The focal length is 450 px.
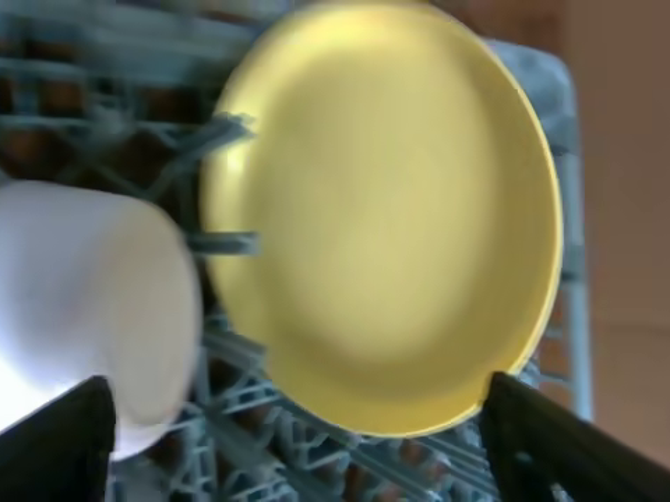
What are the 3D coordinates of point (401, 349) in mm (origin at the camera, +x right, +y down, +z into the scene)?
(32, 48, 226)

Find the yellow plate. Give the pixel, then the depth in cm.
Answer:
(385, 209), 23.1 cm

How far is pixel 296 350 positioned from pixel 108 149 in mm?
151

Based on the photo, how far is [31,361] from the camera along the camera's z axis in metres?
0.13

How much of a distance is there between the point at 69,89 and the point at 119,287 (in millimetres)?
130

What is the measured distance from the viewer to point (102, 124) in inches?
9.09

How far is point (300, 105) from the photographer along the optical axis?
23.9 cm

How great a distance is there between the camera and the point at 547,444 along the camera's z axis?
0.07 meters

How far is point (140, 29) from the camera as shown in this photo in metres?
0.20

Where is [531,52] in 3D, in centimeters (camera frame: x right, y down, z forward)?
(13.6, -13.9, 32.9)

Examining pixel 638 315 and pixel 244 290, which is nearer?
pixel 244 290

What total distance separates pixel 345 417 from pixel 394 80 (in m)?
0.16

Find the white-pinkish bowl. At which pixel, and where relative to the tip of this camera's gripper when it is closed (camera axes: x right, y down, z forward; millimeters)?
[43, 328], offset (-82, -10, 40)

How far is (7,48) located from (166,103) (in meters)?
0.08

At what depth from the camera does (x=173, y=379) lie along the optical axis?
0.603ft

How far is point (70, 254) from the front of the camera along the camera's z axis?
14.4 centimetres

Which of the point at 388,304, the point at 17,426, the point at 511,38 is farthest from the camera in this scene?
the point at 511,38

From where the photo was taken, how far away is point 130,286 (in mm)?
160

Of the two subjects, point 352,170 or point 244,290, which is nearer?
point 352,170
